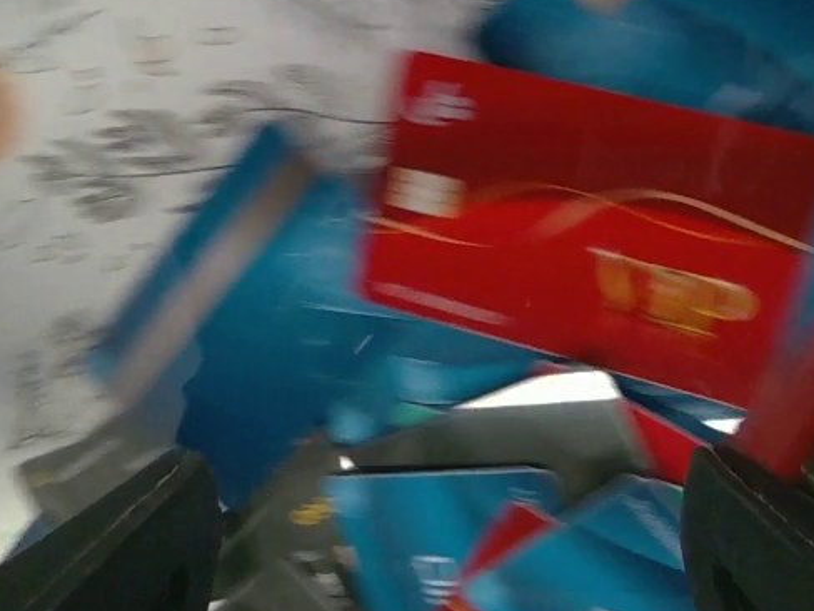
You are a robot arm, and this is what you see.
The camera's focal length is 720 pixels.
Suppose the image is a map with north at the top. Is the red card near x=594, y=224 north of the blue VIP card near x=412, y=516? Format: JSON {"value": "yes"}
If paint floods the photo upward from the bottom, does the red card near x=594, y=224 stay clear of it longer than the blue VIP card near x=412, y=516? Format: JSON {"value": "yes"}
